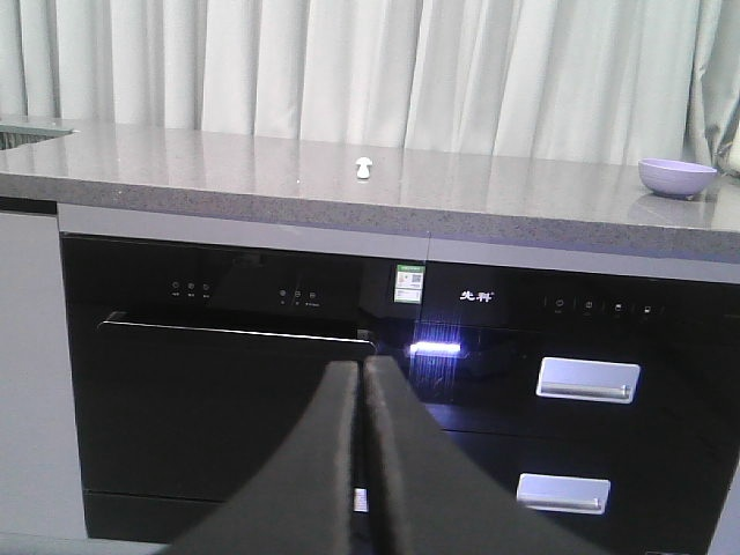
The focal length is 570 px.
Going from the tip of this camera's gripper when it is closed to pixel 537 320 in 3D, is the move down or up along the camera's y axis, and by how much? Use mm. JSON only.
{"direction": "down", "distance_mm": 81}

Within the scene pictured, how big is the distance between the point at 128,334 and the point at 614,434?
843mm

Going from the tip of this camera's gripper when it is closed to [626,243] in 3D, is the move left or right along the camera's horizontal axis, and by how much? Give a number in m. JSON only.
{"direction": "right", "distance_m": 0.410}

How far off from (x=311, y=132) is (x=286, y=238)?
25.10 inches

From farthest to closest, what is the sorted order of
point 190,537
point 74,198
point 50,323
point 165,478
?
point 165,478, point 50,323, point 74,198, point 190,537

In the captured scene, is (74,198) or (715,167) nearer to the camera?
(74,198)

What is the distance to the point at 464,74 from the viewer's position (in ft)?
4.696

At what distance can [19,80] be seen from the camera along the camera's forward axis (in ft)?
4.866

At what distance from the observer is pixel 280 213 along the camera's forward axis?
89.2cm

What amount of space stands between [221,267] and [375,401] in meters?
0.863

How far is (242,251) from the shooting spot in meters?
0.924

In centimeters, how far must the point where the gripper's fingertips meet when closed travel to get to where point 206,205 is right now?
81.3

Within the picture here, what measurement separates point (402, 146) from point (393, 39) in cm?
25.7

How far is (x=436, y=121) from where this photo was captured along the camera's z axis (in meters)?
1.468

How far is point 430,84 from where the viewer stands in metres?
1.432

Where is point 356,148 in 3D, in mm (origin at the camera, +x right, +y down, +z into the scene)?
(1, -255, 1401)

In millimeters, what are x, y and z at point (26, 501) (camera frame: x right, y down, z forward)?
(-615, 462, 1083)

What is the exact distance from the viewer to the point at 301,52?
1429 millimetres

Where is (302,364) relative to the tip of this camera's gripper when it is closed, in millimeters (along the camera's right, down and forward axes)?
(-92, 159, 859)

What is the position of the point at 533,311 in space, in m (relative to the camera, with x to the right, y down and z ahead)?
(0.290, 0.095, 0.945)

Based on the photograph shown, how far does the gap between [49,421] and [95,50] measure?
94.6cm

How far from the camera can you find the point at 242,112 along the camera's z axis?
1475 mm

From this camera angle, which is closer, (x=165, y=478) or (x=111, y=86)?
(x=165, y=478)

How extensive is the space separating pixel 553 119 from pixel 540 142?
6.3 cm

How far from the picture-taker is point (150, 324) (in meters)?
0.941

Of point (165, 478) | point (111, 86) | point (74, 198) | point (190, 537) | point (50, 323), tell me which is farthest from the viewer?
point (111, 86)

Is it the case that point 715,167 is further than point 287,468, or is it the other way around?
point 715,167
